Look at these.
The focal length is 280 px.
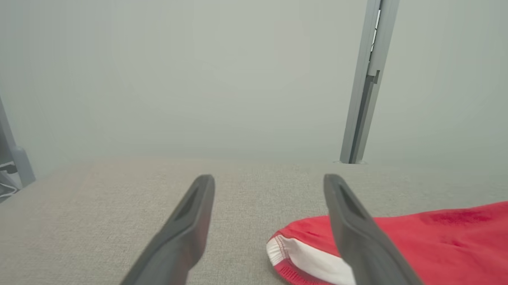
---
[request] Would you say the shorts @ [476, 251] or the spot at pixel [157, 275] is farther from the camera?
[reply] The shorts @ [476, 251].
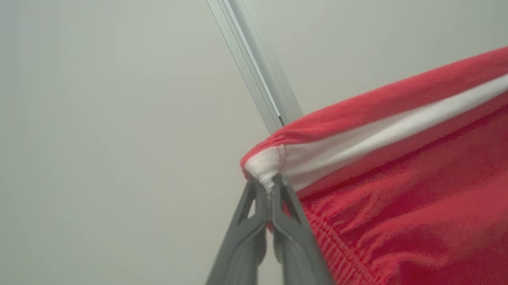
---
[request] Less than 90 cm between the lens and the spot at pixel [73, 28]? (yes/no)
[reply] Yes.
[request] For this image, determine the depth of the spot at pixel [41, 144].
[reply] 40.4 cm.
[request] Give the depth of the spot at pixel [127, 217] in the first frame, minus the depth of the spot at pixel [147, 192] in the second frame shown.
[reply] -6.6 cm.
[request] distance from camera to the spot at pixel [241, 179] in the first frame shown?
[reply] 42.2 cm.
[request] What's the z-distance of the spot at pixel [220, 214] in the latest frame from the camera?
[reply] 41.6 cm.
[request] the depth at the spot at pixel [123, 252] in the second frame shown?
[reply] 37.1 cm.
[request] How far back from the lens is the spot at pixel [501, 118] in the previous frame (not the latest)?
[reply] 69.6 cm.
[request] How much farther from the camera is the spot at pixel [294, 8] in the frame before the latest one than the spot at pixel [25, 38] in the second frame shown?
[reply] 21.0 cm.
